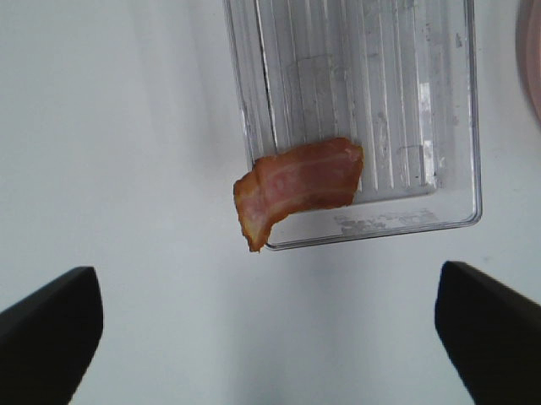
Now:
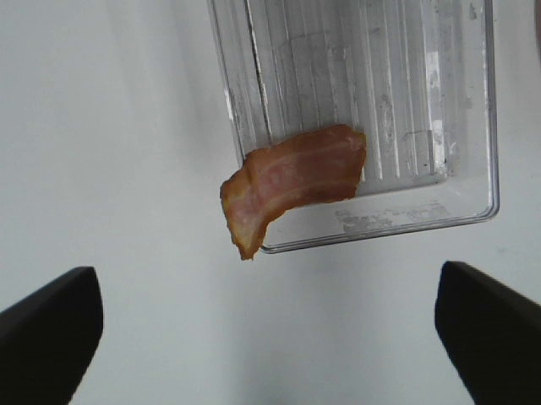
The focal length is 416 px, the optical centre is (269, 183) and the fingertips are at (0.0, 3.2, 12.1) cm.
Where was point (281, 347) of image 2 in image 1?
[279, 346]
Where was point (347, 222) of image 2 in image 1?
[345, 225]
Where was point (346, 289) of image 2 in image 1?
[343, 290]
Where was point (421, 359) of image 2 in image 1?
[415, 360]
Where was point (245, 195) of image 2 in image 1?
[254, 195]
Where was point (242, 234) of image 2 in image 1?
[250, 229]
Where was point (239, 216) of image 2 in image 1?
[249, 212]
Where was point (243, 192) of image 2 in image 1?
[253, 192]
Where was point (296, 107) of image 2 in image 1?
[300, 121]
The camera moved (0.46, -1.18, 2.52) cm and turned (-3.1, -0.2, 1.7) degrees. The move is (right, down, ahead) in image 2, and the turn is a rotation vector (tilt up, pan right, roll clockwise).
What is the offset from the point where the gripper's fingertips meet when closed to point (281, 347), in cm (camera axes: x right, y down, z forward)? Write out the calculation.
Match in image 1: (279, 346)
Lens distortion: small
Corrected for the turn = (279, 346) rotated by (3.1, 0.2, -1.7) degrees = (285, 320)
Disparity in y = 320 − 347 = -27 px
Pixels from centre = 320 − 183 = 137 px
Depth = (focal length × move down − pixels from centre × move ahead) ÷ disparity = (416 × (-1.18) − 137 × 2.52) ÷ (-27) = (-490.88 − 345.24) ÷ (-27) = -836.12 ÷ (-27) = 31.0 cm
Right of the camera ≈ 1.0 cm
Down from the camera ≈ 12.1 cm
Offset = (right, down, depth) − fingertips = (1.0, 12.1, 31.0) − (0.0, 3.2, 12.1) = (1.0, 8.9, 18.9) cm
Would the fingertips close on that exact spot? no
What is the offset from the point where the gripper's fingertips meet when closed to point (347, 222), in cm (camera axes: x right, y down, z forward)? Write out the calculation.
Match in image 1: (345, 225)
Lens distortion: small
Corrected for the turn = (345, 225) rotated by (3.1, 0.2, -1.7) degrees = (347, 200)
Disparity in y = 200 − 222 = -22 px
Pixels from centre = 200 − 183 = 17 px
Depth = (focal length × move down − pixels from centre × move ahead) ÷ disparity = (416 × (-1.18) − 17 × 2.52) ÷ (-22) = (-490.88 − 42.84) ÷ (-22) = -533.72 ÷ (-22) = 24.3 cm
Right of the camera = (x − centre x) × depth ÷ focal length = (347 − 269) × 24.3 ÷ 416 = 4.6 cm
Down from the camera = (y − centre y) × depth ÷ focal length = (222 − 183) × 24.3 ÷ 416 = 2.3 cm
Offset = (right, down, depth) − fingertips = (4.6, 2.3, 24.3) − (0.0, 3.2, 12.1) = (4.6, -0.9, 12.2) cm
Would the fingertips close on that exact spot? no
